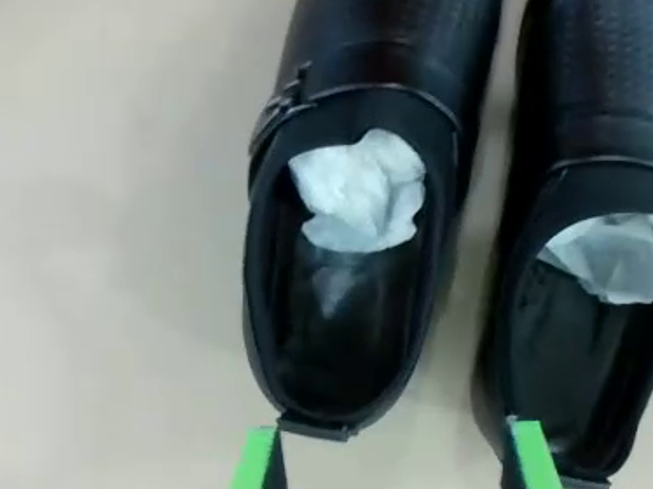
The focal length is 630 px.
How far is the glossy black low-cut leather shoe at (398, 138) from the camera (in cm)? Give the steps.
Real span ≈ 7.5 cm
Opposite edges: (263, 113), (472, 153)
Apparent span = √((472 - 263)² + (153 - 113)²) = 213 px
Depth = focal length × real span / apparent span = 630 × 7.5 / 213 = 22.2 cm
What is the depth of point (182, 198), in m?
0.294
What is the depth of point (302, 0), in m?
0.240
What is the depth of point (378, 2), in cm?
21.4
